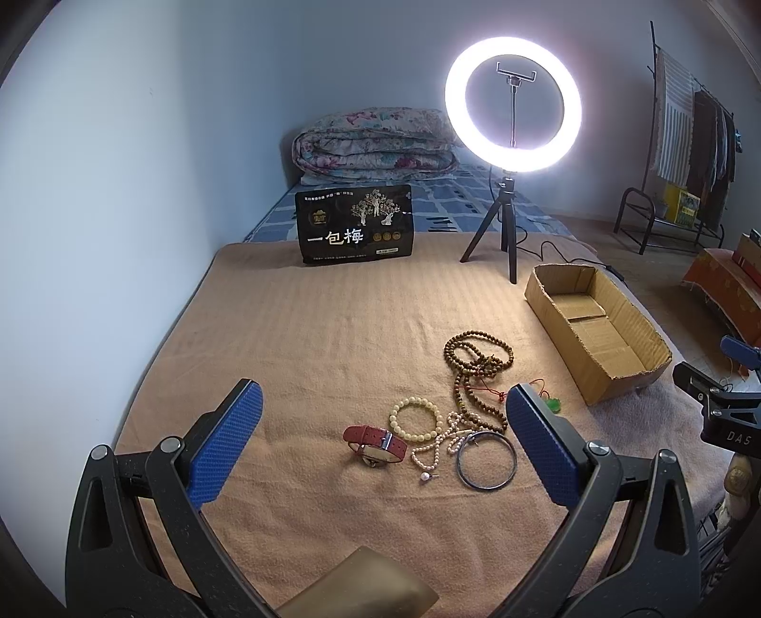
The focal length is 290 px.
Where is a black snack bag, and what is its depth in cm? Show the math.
Position in the image: (355, 225)
Endpoints: (297, 228), (413, 219)
Size in pixels = sqrt((413 - 297)**2 + (228 - 219)**2) = 116 px
True size ~ 23.7 cm
Distance from the camera = focal length * true size / size in pixels = 290 * 23.7 / 116 = 59.2 cm
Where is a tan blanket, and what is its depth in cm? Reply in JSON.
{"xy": [308, 333], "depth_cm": 43.9}
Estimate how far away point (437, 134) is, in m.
1.06
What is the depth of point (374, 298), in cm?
50.6
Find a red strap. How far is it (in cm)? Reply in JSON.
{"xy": [375, 444], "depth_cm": 24.6}
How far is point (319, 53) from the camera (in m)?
1.11
